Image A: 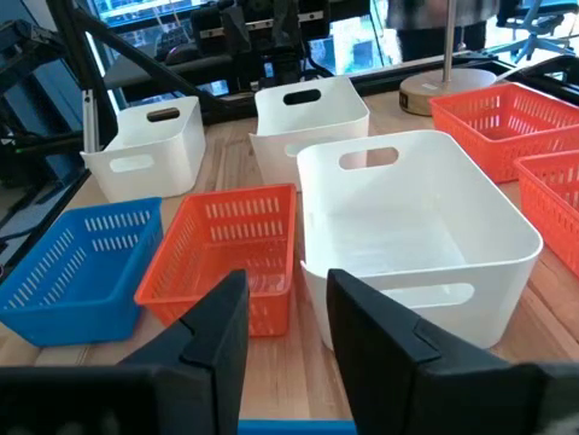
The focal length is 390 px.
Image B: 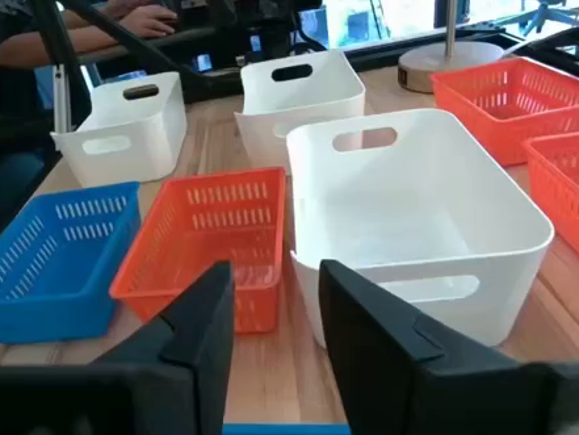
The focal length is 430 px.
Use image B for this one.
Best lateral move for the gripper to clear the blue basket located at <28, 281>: right.
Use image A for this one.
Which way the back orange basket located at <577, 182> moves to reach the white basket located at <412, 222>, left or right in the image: left.
